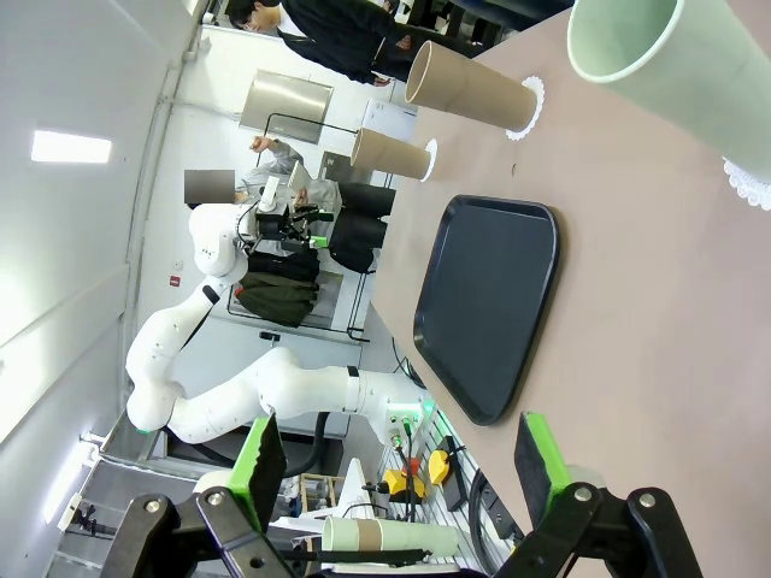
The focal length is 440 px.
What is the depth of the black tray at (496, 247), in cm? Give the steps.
Real size ≈ 26.4 cm
Edge pixels: (455, 397), (511, 201)
Apparent size = √((511 - 455)² + (397 - 201)²) = 204 px
Distance from the camera = focal length × real size / apparent size = 440 × 26.4 / 204 = 56.9 cm
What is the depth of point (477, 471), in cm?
72.7
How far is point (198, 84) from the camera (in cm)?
360.1
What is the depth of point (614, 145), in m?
0.362
